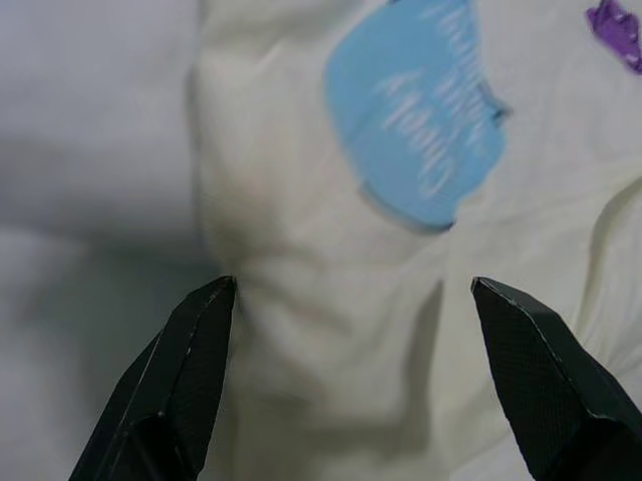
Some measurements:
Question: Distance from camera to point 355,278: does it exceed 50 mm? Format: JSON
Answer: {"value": true}

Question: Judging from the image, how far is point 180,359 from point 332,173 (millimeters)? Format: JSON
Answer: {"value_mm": 60}

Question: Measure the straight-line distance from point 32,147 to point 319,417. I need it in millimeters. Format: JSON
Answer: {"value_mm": 92}

